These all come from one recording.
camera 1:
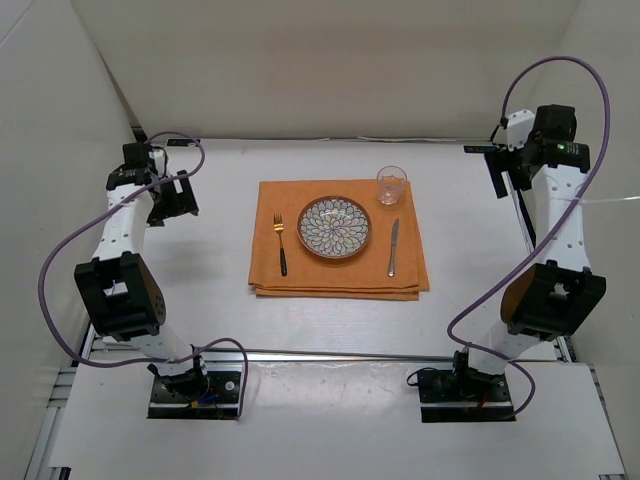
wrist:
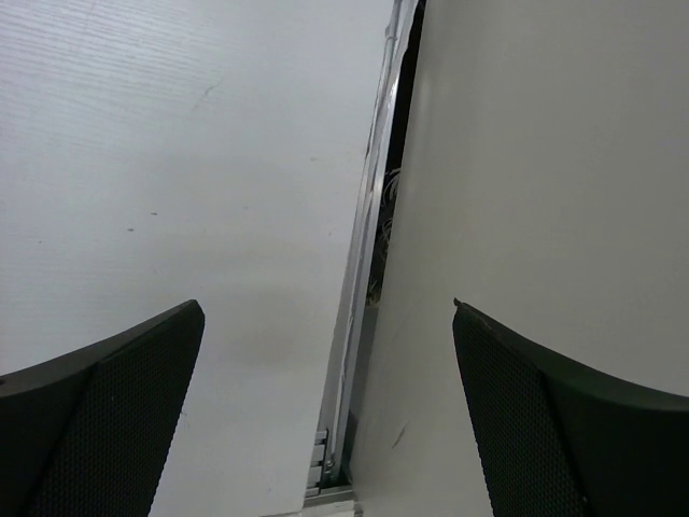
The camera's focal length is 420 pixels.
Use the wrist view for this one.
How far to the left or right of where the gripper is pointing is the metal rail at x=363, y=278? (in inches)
1.0 in to the right

